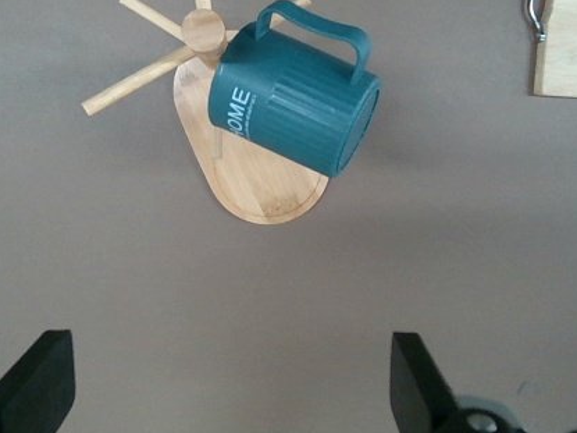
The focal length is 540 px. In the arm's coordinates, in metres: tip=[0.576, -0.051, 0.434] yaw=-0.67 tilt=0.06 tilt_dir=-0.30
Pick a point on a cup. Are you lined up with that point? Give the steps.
Cup: pixel (294, 107)
Going straight down, the gripper lands at: (236, 191)
Gap right in the picture ≈ 0.040 m
Gap up in the picture ≈ 0.083 m
Picture right, in the arm's axes = (cos(yaw), sin(yaw)) = (cos(-0.67), sin(-0.67)) = (0.784, -0.621)
Picture up, in the arm's axes = (-sin(yaw), cos(yaw)) = (0.621, 0.784)
Move = gap right × picture right + gap up × picture up = 0.040 × (0.784, -0.621) + 0.083 × (0.621, 0.784) = (0.083, 0.040) m
New position = tip + move = (0.576, -0.051) + (0.083, 0.040) = (0.659, -0.011) m
Distance to move = √(0.083² + 0.040²) = 0.092 m
Lined up (within 0.02 m)? 0.092 ≥ 0.02, so no
